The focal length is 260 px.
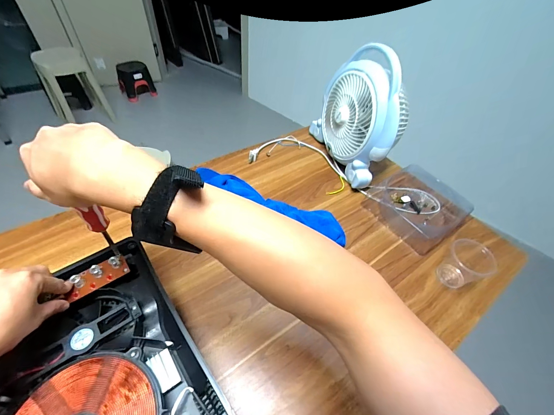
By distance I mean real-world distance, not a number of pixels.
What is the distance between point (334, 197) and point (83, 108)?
89.67 inches

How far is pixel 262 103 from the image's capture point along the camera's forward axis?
7.757 ft

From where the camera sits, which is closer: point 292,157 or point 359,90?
point 359,90

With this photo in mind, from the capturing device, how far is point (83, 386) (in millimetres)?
301

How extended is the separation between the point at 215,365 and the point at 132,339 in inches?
4.59

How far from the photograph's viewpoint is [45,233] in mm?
489

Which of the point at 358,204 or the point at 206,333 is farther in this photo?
the point at 358,204

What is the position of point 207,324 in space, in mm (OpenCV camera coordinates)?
(-106, 178, 404)

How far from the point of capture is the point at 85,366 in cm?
31.5

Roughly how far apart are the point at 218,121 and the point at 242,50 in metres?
0.693

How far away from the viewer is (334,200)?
1.980 ft

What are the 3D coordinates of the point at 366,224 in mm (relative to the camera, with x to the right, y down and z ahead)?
(190, 36, 560)

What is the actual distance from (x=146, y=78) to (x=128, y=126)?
1.407 ft

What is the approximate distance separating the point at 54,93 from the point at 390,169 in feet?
6.597

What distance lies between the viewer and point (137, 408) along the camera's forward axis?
29.2cm

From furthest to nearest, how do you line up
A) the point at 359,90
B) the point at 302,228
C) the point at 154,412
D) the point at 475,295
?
the point at 359,90 > the point at 475,295 > the point at 154,412 > the point at 302,228

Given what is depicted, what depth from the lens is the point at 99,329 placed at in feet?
1.141

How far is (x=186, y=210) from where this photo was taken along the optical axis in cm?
20.4

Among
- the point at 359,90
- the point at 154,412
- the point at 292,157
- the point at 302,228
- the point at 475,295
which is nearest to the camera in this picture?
the point at 302,228

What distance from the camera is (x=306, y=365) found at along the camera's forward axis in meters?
0.375

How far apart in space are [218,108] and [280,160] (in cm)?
222.6

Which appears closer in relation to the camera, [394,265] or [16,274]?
[16,274]

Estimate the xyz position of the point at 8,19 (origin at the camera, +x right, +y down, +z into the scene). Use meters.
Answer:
(-1.865, -1.312, 1.837)
